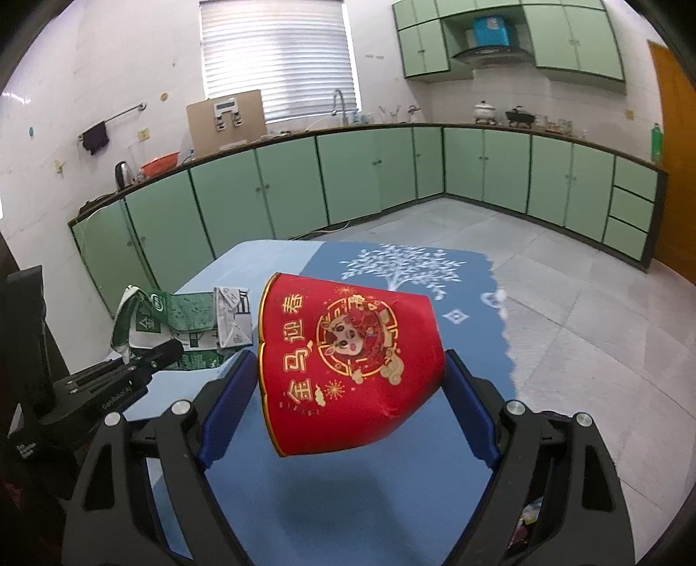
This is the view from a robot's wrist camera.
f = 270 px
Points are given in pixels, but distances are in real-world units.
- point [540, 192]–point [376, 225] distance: 4.5 ft
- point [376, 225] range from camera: 6.6 ft
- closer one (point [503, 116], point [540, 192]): point [540, 192]
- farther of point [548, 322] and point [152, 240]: point [152, 240]
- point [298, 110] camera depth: 6.2 ft
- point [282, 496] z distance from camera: 0.5 ft
